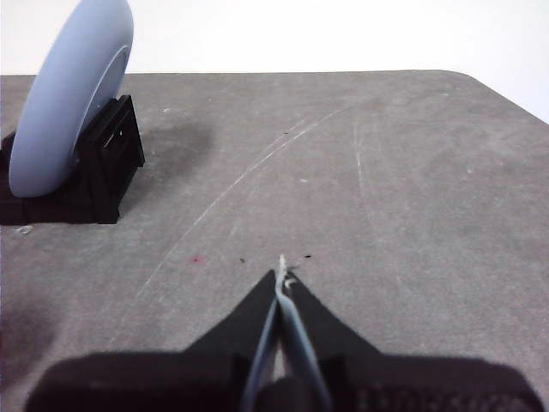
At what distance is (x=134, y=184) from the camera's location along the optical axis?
40.3 centimetres

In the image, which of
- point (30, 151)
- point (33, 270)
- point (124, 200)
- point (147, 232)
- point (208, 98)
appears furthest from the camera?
point (208, 98)

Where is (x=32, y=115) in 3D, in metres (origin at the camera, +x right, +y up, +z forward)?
(-0.161, 0.058, 0.251)

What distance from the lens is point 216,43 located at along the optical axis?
703 millimetres

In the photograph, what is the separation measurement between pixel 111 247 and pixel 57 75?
137 millimetres

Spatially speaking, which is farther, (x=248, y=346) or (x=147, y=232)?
(x=147, y=232)

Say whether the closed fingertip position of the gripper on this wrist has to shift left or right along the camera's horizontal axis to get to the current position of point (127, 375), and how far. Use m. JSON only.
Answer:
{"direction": "left", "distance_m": 0.021}

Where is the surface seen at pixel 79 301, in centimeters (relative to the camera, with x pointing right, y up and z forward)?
(-14.0, -6.7, 27.0)

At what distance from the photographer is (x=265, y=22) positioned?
0.686 metres

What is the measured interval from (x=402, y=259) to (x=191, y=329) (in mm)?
171

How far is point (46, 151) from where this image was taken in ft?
0.900

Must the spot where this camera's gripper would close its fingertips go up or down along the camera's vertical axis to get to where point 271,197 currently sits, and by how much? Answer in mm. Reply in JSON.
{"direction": "up", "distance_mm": 33}

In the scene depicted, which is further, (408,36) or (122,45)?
(408,36)

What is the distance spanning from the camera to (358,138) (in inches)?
19.86

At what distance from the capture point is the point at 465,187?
40.6cm

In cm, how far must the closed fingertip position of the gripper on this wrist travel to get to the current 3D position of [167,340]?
14.6

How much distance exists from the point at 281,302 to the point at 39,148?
0.240 metres

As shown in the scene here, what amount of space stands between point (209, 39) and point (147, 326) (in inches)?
23.00

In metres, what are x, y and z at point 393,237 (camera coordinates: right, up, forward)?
(0.097, -0.028, 0.335)

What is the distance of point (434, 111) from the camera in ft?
1.924

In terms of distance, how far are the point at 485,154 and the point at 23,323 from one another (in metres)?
0.485

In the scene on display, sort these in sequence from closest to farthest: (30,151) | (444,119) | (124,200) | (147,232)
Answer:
(30,151)
(147,232)
(124,200)
(444,119)

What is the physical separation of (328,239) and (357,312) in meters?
0.079

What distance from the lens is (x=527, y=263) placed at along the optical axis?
31.0cm

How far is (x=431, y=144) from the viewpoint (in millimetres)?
491

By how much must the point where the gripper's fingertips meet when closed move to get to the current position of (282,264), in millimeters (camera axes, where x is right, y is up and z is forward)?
(1, -18, 150)

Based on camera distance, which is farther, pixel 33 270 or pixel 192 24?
pixel 192 24
